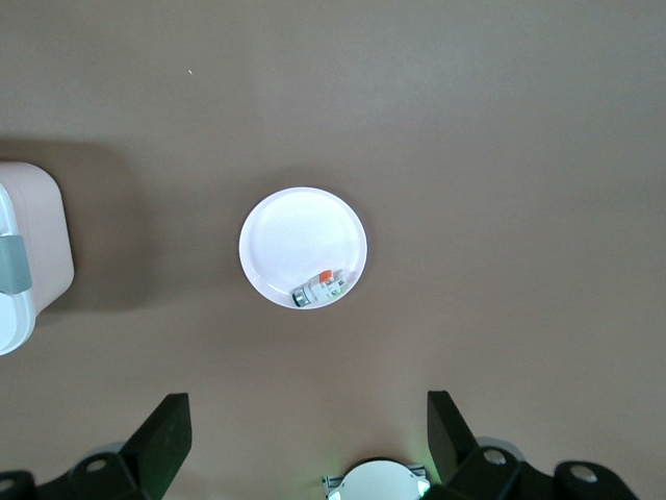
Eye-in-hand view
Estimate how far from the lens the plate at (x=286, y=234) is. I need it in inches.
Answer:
Around 23.3 in
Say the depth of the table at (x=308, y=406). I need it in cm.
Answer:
Around 68.9 cm
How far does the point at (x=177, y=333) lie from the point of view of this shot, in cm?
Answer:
Around 64.0 cm
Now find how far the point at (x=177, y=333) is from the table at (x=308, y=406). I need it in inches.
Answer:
Around 9.9 in
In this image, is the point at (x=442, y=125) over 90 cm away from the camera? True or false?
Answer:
False
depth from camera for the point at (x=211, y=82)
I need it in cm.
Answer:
Around 53.1 cm
